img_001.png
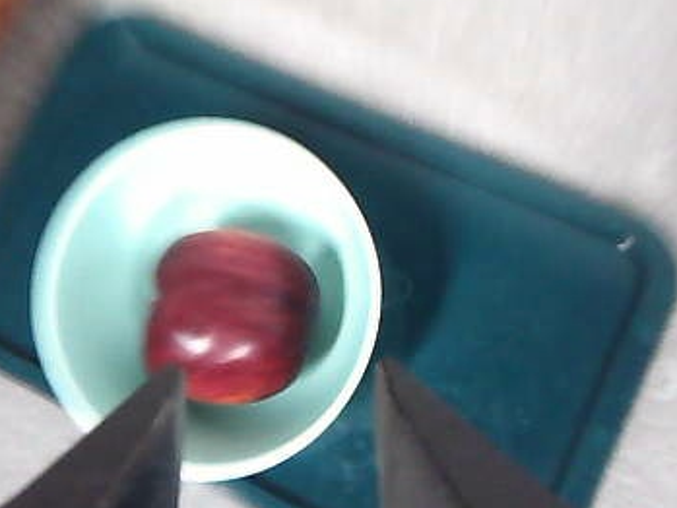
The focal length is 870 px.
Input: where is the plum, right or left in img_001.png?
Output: left
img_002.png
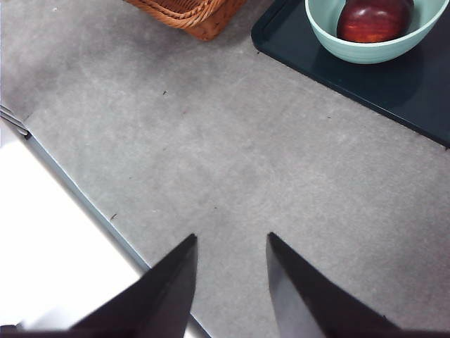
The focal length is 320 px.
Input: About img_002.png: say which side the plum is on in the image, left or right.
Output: right
